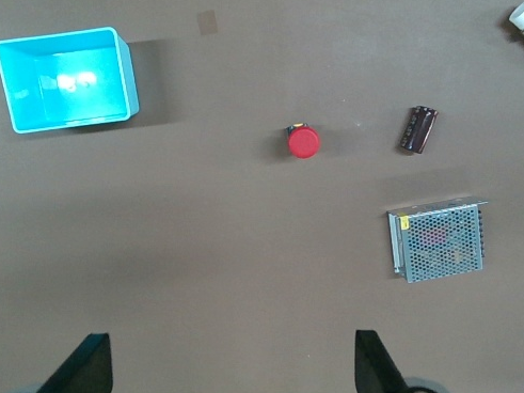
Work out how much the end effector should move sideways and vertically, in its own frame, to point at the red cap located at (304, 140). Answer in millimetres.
62 mm right, then 86 mm up
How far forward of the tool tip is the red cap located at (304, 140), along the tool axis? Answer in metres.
0.35 m
